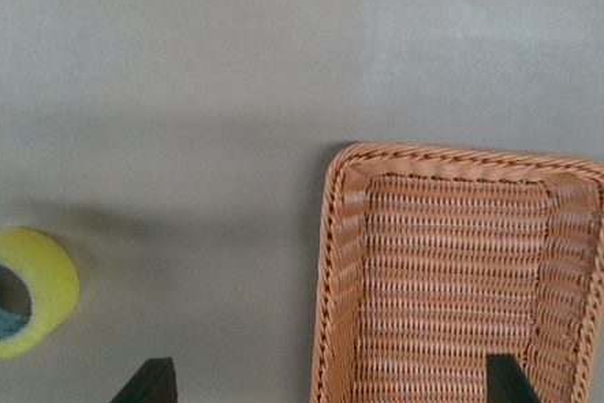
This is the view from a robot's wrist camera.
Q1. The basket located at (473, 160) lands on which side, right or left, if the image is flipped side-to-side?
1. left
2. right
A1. 1

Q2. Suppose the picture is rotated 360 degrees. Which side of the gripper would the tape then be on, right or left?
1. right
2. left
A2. 2

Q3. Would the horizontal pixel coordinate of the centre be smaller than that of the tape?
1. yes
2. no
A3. 2

